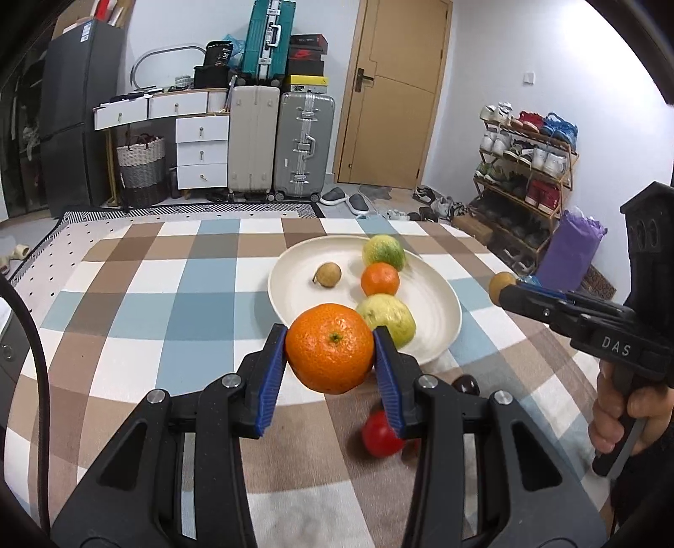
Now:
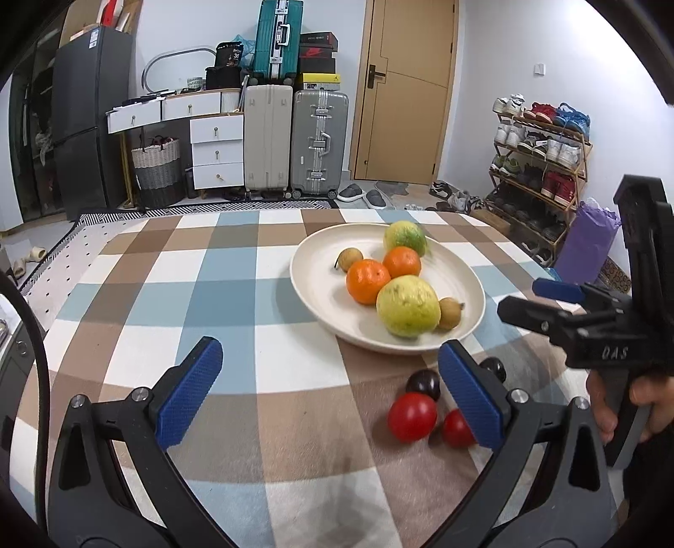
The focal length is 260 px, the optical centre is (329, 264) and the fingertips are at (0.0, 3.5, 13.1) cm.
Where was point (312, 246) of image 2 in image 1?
[292, 259]
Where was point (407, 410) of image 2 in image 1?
[380, 425]
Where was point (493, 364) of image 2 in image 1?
[467, 381]
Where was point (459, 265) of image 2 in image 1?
[437, 279]
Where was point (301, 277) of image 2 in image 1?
[279, 291]
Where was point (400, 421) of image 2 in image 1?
[374, 436]
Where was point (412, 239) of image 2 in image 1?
[391, 254]
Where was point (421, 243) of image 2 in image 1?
[400, 257]
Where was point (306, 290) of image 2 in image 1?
[283, 305]
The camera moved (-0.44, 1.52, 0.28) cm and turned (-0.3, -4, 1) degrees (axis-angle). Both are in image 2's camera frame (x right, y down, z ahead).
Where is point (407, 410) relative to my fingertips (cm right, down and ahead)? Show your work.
Match in image 1: (380, 425)
Lens distortion: too large to triangulate
Depth ≈ 14.3 cm
Right of the camera ≈ 5.0 cm
Down from the camera ≈ 9.4 cm
Offset = (right, down, depth) − fingertips = (5.0, 9.4, 14.3) − (0.0, 3.5, 13.1) = (5.0, 5.9, 1.2) cm
Between the fingers? no
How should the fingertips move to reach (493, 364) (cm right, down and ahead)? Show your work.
Match in image 1: (467, 381)
Lens distortion: too large to triangulate
Depth ≈ 18.0 cm
Right of the camera ≈ 14.2 cm
Down from the camera ≈ 8.7 cm
Offset = (right, down, depth) − fingertips = (14.2, 8.7, 18.0) − (0.0, 3.5, 13.1) = (14.2, 5.2, 4.9) cm
Between the fingers? no
